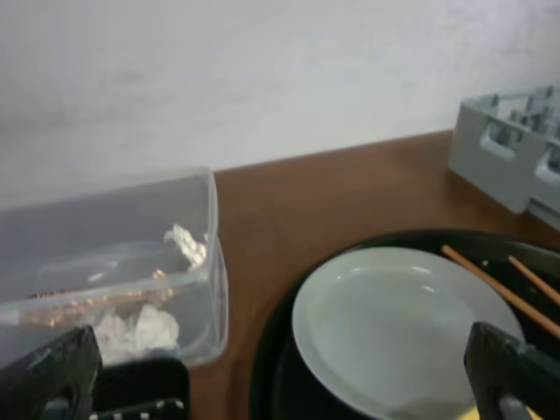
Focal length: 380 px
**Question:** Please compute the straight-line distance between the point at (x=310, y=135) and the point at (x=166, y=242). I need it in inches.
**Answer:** The estimated distance from the point at (x=166, y=242) to the point at (x=310, y=135) is 13.2 inches.

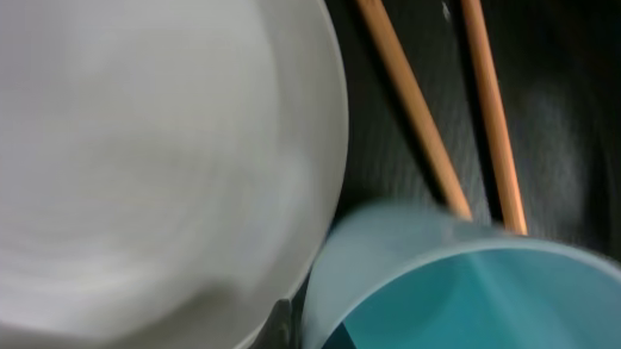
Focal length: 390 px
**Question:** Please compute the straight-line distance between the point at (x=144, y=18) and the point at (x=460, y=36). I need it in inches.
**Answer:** The estimated distance from the point at (x=460, y=36) to the point at (x=144, y=18) is 4.9 inches.

